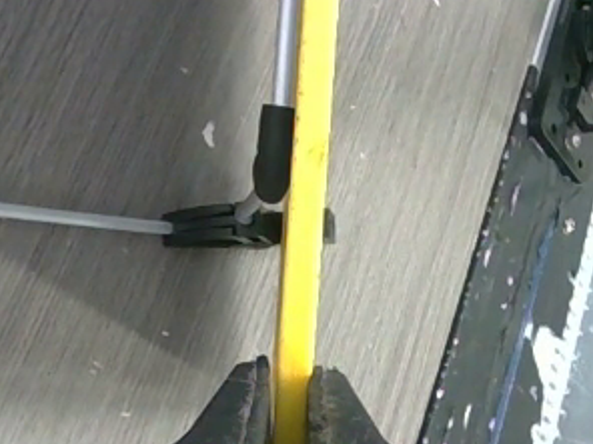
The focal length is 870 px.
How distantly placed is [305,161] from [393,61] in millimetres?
317

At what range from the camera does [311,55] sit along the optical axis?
146 mm

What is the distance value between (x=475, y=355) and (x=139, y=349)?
23.1cm

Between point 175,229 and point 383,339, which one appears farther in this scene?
point 383,339

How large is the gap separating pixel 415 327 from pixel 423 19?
16.4 centimetres

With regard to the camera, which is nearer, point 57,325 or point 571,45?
point 57,325

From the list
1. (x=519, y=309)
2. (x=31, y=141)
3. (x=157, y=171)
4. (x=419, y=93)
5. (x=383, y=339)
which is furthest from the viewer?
(x=519, y=309)

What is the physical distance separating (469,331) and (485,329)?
0.70 inches

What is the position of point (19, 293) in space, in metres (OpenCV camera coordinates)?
(-0.094, 0.024, 0.291)

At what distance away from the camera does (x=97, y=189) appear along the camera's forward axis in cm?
31.7

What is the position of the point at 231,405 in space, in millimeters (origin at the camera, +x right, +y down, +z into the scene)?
(-9, 26, 119)

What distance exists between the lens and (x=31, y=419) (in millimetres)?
291

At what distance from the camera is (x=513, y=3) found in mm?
541

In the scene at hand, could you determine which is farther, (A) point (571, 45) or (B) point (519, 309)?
(A) point (571, 45)

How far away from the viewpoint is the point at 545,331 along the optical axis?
1.787 feet

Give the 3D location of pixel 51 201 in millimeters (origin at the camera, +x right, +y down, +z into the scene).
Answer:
(-86, -7, 303)

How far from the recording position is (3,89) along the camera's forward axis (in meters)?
0.293

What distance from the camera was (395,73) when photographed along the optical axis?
0.450 meters

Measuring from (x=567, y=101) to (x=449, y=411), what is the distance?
226 millimetres

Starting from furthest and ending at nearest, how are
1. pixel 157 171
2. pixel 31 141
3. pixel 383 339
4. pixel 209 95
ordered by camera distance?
pixel 383 339, pixel 209 95, pixel 157 171, pixel 31 141

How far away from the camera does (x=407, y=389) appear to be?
0.443m

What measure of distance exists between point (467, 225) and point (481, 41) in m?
0.109

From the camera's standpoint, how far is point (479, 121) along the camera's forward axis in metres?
0.507
